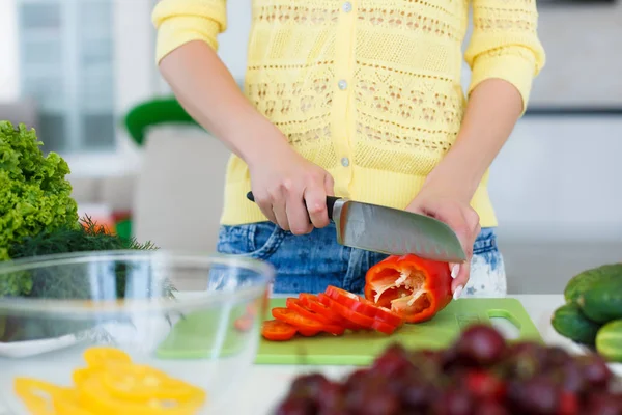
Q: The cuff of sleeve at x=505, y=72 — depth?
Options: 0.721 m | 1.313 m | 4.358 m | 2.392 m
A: 1.313 m
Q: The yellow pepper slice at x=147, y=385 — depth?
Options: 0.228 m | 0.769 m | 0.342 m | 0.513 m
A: 0.769 m
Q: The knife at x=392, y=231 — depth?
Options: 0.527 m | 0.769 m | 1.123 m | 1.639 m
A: 1.123 m
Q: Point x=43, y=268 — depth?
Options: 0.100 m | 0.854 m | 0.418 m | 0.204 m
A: 0.854 m
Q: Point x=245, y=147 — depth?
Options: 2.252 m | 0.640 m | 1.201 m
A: 1.201 m
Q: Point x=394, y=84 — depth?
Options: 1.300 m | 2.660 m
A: 1.300 m
